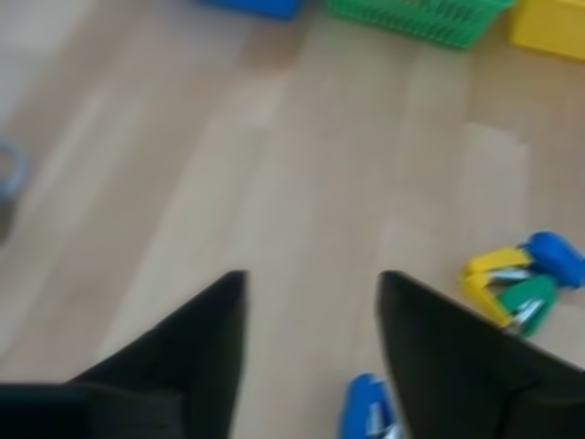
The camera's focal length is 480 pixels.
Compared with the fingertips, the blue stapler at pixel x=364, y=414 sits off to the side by 0.039m to the right.
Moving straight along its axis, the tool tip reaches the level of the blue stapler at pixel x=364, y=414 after 0.095m.
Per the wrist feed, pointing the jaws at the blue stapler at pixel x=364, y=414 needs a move down.
